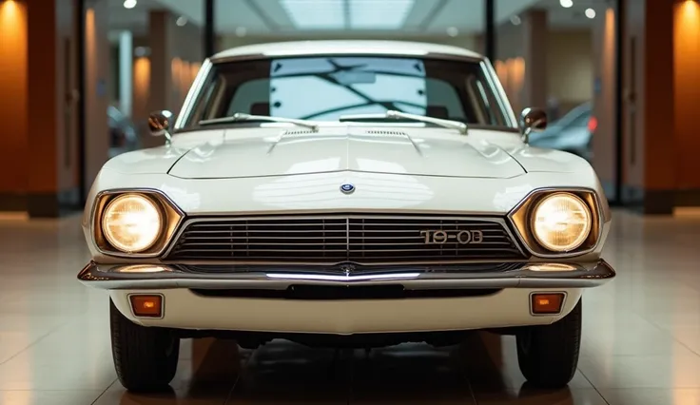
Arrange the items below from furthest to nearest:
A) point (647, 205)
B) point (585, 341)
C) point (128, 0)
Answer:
point (128, 0) > point (647, 205) > point (585, 341)

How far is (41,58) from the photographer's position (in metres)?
12.1

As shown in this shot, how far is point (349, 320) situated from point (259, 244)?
1.08 feet

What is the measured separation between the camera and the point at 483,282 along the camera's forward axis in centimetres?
301

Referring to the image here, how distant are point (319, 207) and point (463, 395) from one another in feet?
2.95

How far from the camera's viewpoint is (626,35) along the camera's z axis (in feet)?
44.8

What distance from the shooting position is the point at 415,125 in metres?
4.12

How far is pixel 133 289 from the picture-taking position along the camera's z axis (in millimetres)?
3070

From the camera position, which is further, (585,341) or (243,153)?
(585,341)

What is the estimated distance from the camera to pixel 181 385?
3.64 metres

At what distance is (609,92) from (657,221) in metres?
3.29

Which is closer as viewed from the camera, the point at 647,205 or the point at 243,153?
the point at 243,153

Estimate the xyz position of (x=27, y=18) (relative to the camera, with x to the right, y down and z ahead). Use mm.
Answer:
(-3552, -2024, 12070)

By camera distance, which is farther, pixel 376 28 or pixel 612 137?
pixel 376 28

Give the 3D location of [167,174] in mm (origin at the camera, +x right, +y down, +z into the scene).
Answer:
(-536, -83, 3229)

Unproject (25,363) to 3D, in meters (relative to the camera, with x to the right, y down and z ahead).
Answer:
(-1.20, 0.59, 4.04)

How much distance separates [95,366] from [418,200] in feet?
5.16

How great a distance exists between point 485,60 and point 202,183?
184cm

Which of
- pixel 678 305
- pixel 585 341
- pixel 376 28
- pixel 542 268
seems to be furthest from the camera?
pixel 376 28

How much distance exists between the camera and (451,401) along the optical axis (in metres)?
3.42

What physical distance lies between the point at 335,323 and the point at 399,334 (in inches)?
10.7

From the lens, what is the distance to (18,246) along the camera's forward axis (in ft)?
28.4

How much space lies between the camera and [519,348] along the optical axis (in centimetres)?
371
